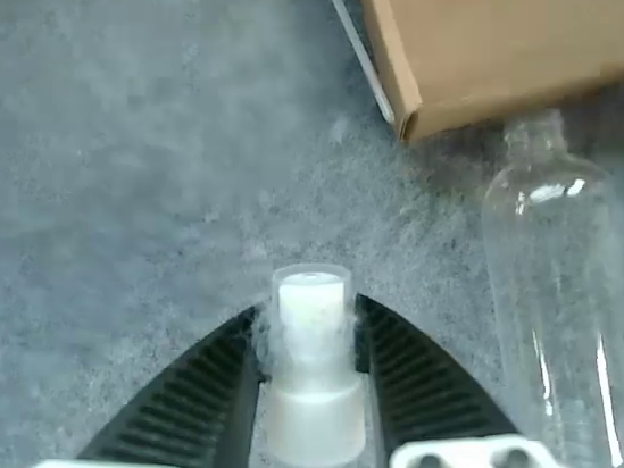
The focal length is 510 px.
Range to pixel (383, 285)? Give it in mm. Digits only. 197
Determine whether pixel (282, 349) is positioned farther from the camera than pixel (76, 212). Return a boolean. false
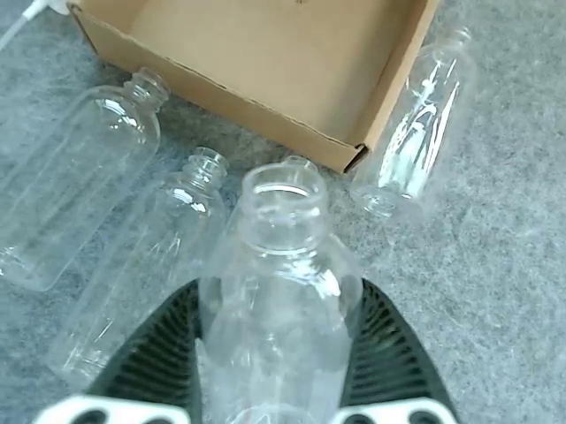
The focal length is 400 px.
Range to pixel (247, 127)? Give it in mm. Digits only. 219
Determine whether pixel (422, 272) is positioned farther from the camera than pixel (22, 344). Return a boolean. true
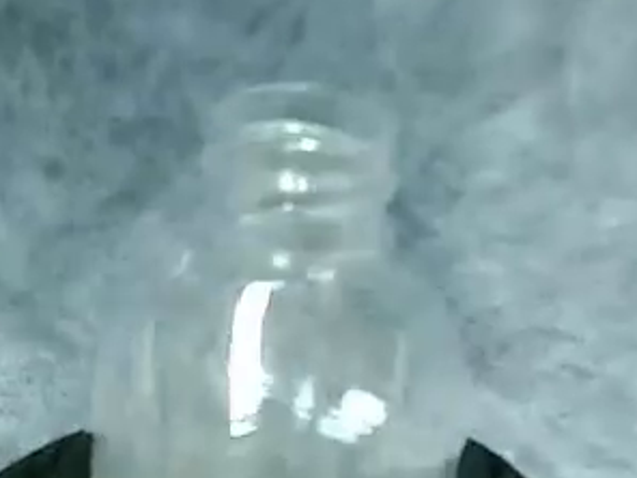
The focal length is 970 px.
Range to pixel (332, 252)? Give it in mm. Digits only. 116
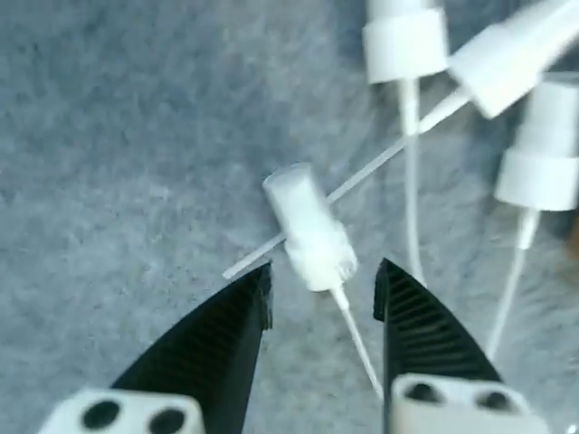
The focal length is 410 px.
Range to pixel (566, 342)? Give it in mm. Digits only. 171
